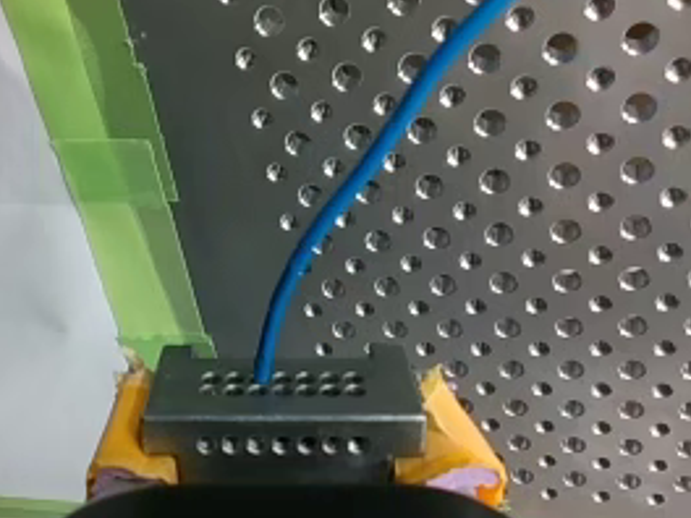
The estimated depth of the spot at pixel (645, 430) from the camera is 31.6 cm.
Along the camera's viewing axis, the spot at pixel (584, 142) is 25.2 cm out.
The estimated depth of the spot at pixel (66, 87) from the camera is 26.6 cm.
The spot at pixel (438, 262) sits 28.5 cm from the camera.
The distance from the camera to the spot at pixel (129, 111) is 26.7 cm.
